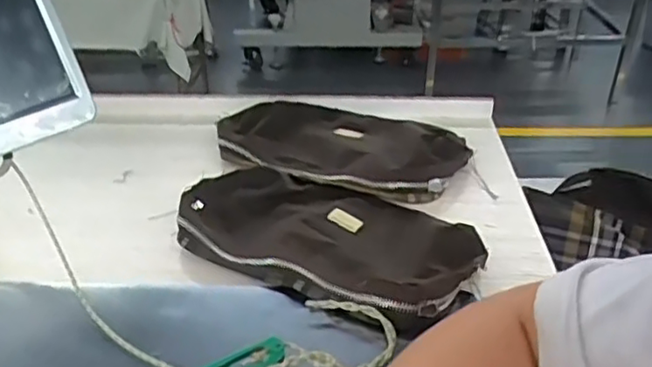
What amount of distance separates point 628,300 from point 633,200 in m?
0.489

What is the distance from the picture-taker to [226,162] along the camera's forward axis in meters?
0.641

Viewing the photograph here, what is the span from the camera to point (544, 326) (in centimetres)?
30.5

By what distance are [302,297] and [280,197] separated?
148 millimetres

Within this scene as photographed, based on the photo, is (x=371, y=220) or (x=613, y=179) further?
(x=613, y=179)

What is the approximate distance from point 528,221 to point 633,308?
296mm

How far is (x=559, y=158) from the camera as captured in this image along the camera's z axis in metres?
2.146

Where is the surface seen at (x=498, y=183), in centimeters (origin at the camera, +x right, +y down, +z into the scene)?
(16.5, 0.0, 61.8)

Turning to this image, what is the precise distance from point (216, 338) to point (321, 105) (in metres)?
0.359

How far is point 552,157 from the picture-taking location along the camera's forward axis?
215.2 cm

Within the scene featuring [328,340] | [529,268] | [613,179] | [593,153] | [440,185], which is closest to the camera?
[328,340]

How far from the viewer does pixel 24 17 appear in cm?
49.4

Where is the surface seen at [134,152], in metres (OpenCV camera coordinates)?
(-0.206, -0.033, 0.692)

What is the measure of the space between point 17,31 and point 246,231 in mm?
237

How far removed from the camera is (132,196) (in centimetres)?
61.0

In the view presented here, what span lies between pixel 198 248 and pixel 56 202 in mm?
176

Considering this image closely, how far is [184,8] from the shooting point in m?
2.348

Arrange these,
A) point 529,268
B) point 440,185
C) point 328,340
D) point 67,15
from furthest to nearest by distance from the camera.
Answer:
1. point 67,15
2. point 440,185
3. point 529,268
4. point 328,340

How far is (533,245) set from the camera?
533mm

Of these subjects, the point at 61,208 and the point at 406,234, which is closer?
the point at 406,234

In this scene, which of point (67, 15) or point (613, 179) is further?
point (67, 15)

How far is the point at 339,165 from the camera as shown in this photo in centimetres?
63.1

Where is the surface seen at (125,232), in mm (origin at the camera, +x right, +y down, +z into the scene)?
(-176, 43, 567)
